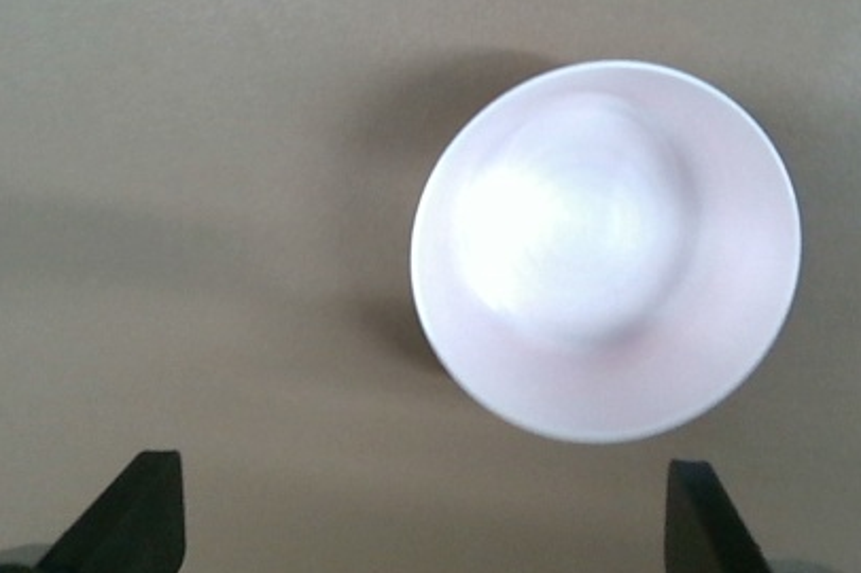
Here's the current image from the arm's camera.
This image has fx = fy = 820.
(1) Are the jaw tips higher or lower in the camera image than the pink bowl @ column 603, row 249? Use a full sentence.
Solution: In the camera image, the jaw tips appear lower than the pink bowl @ column 603, row 249.
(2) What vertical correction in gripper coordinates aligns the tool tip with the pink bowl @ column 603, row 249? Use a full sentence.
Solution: The up/down offset of the pink bowl @ column 603, row 249 from the tool axis, in the tool frame, is 0.031 meters up.
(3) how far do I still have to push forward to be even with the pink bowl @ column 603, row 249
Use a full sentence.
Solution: Ignoring sideways offset, the pink bowl @ column 603, row 249 is ahead of the fingertips along the approach axis by 0.136 meters.
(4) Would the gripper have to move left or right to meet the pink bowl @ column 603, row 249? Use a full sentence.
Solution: Relative to my fingers, the pink bowl @ column 603, row 249 is on my right.
